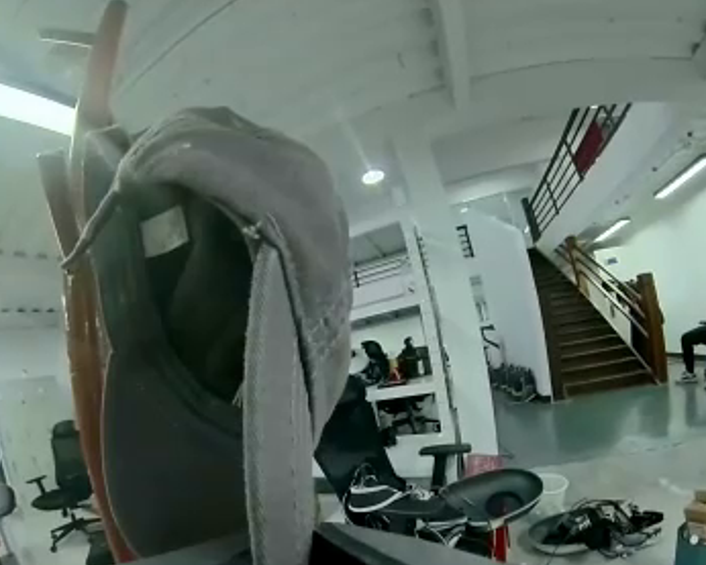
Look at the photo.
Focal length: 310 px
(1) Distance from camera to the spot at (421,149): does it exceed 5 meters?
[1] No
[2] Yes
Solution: 1
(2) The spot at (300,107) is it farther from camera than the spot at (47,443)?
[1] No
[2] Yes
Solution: 1
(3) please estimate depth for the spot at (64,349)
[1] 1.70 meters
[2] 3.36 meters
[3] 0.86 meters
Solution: 2
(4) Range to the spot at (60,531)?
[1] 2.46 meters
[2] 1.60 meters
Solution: 2
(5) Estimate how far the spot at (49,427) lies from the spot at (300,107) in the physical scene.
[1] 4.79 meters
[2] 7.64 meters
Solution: 1
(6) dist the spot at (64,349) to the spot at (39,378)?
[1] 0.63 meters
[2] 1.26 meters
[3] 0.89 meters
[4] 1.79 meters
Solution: 1
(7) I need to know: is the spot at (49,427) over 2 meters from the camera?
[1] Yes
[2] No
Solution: 1
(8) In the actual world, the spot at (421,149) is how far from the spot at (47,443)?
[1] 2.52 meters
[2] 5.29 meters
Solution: 2
